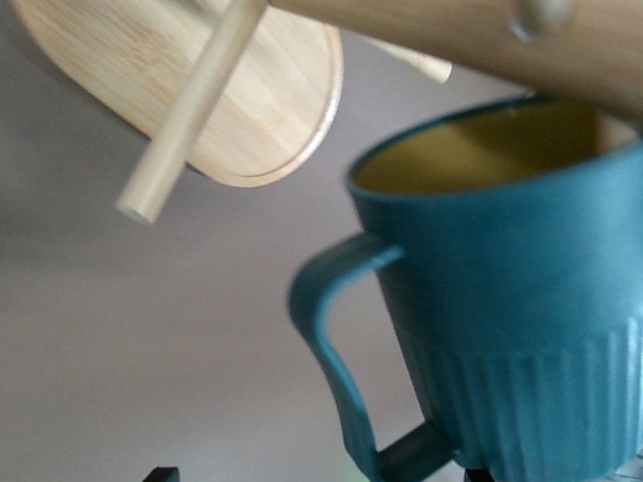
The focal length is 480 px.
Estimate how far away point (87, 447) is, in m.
0.367
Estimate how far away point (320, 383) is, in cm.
59.0
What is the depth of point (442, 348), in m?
0.125
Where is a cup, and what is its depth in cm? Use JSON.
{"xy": [514, 241], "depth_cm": 10.0}
